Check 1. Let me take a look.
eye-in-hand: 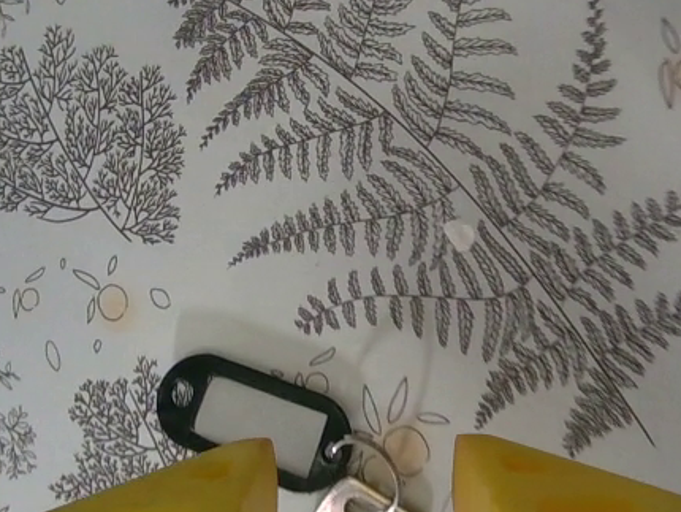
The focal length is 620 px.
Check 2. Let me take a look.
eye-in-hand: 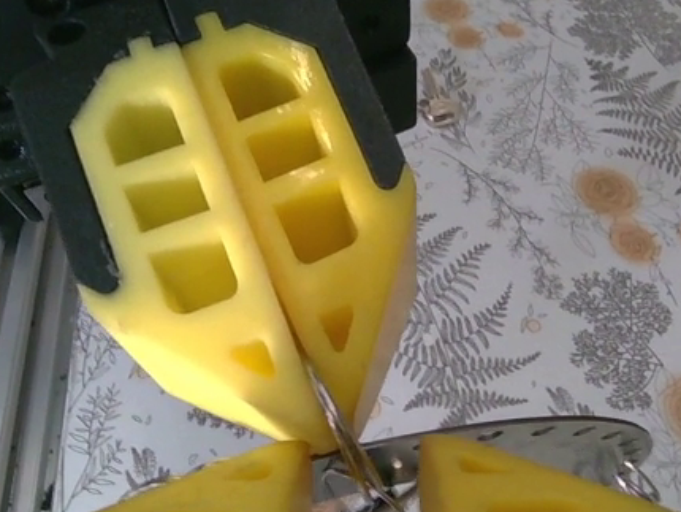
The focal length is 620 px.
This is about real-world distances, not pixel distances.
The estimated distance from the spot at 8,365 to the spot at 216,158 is 281 millimeters.
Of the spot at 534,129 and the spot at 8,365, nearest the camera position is the spot at 8,365.
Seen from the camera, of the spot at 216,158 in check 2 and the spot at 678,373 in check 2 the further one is the spot at 678,373 in check 2.
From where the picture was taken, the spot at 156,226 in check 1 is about 157 millimeters away.
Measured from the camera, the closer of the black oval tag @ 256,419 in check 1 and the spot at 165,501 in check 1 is the spot at 165,501 in check 1.
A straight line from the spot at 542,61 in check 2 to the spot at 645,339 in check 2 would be 239 millimeters long.
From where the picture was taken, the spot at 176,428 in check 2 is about 299 millimeters away.
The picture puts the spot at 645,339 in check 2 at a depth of 326 millimeters.
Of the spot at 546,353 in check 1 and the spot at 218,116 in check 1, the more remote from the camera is the spot at 218,116 in check 1.
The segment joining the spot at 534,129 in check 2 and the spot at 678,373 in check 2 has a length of 186 millimeters.
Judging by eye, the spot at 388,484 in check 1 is 138 millimeters from the camera.
